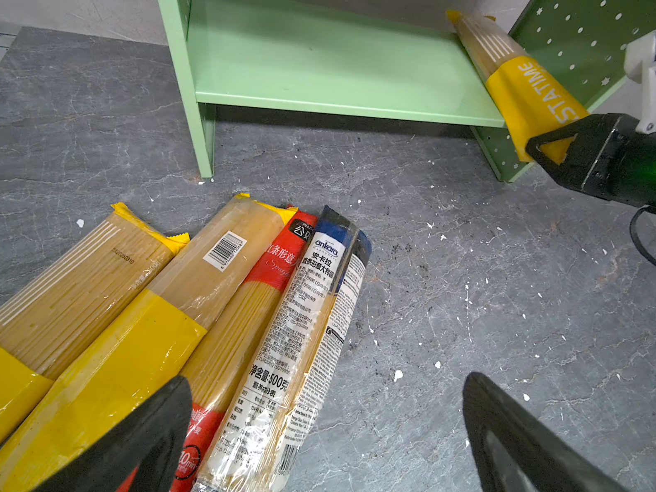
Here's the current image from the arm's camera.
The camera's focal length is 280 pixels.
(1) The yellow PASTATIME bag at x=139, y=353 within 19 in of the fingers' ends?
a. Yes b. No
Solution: a. Yes
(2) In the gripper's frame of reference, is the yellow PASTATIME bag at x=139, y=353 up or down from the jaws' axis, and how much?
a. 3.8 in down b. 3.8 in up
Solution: a. 3.8 in down
